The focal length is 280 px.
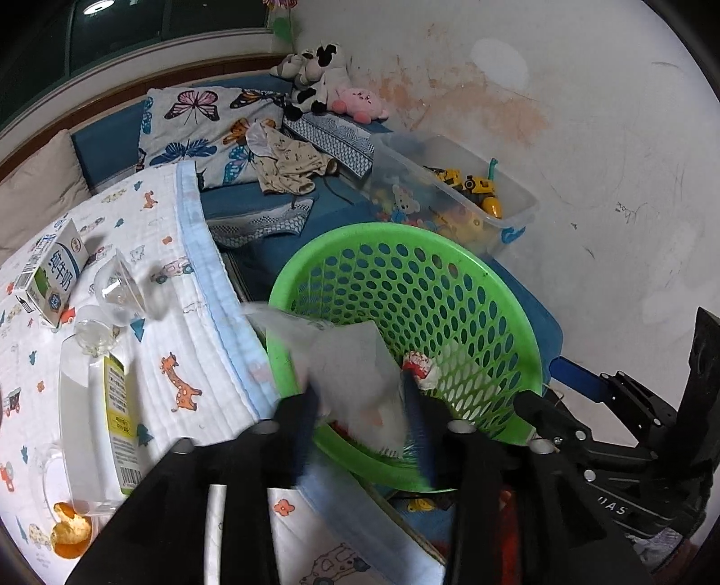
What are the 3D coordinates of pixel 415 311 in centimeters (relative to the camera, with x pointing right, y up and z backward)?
(7.9, -0.8, -38.7)

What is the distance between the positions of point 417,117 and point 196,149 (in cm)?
79.7

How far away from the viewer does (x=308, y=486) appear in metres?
0.149

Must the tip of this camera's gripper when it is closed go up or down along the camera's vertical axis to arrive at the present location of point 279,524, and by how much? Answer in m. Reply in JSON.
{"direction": "down", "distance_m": 0.103}

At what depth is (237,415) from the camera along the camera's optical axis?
0.168 metres

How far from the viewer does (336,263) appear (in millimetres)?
288

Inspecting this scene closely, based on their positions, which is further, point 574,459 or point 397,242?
point 397,242

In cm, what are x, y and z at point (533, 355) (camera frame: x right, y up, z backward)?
(18.3, -5.1, -24.7)

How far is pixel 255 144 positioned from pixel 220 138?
0.477ft

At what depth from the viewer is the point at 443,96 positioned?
68.4 cm

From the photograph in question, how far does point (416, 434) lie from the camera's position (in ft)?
0.276

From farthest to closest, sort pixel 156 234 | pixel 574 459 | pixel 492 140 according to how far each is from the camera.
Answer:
1. pixel 492 140
2. pixel 156 234
3. pixel 574 459

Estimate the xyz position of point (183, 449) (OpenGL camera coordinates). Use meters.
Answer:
(-0.053, -0.043, -0.063)

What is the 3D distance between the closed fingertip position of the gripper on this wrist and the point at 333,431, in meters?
0.055

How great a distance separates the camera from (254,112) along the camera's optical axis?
823 mm

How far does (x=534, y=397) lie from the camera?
13.0cm

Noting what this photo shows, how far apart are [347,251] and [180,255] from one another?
178mm

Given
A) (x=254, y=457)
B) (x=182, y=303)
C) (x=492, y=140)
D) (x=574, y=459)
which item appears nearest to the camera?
(x=254, y=457)

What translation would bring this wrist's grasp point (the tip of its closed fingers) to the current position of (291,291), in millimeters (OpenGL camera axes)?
(-53, 46, -86)

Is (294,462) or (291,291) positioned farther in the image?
(291,291)

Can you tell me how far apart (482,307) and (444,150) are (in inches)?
27.79

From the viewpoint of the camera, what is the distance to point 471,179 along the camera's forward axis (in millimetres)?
661

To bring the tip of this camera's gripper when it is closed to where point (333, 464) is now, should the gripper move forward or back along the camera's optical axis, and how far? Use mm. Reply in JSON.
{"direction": "forward", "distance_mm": 30}

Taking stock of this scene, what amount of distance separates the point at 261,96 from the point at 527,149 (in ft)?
3.234

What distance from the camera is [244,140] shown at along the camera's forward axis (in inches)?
31.86

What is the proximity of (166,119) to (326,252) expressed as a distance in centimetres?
96.9

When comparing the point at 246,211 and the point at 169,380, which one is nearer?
the point at 169,380
